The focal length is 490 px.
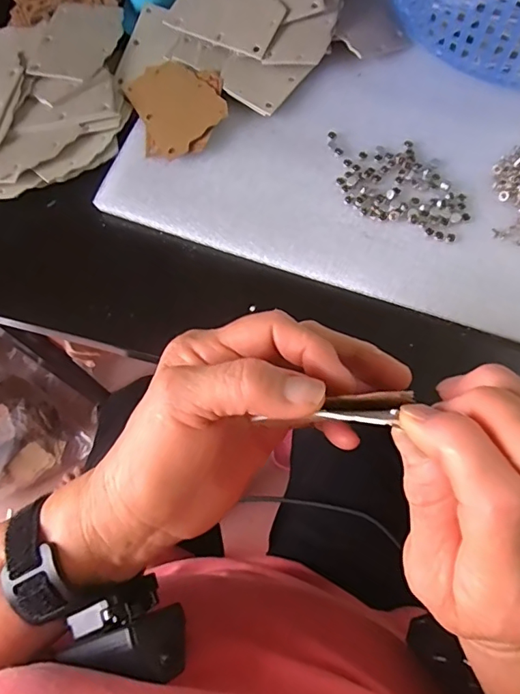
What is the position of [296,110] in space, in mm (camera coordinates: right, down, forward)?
(26, -169, 353)

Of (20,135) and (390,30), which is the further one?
(390,30)

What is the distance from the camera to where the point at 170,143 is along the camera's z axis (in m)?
0.34

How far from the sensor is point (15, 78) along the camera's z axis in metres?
0.35

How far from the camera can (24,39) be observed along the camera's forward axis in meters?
0.38

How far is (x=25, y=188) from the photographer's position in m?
0.34

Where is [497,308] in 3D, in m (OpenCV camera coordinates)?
(0.147, -0.024, 0.305)

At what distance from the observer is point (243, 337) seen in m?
0.23

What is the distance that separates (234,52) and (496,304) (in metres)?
0.26

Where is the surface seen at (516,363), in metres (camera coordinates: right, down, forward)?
(0.158, 0.010, 0.303)

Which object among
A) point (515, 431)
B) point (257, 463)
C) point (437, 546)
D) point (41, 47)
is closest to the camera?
point (515, 431)

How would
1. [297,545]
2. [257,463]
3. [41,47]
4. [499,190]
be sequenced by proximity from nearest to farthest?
[257,463]
[499,190]
[41,47]
[297,545]

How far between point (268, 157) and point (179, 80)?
90 mm

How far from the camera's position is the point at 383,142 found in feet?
1.13

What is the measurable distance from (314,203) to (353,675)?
277 millimetres

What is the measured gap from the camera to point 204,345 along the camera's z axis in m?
0.23

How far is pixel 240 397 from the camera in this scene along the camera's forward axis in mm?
197

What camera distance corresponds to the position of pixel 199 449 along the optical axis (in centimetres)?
21.0

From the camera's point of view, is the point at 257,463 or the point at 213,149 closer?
the point at 257,463

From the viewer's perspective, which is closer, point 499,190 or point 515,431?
point 515,431

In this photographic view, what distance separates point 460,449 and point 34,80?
37.3cm

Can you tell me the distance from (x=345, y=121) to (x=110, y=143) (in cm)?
16.8

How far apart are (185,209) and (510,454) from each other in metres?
0.25
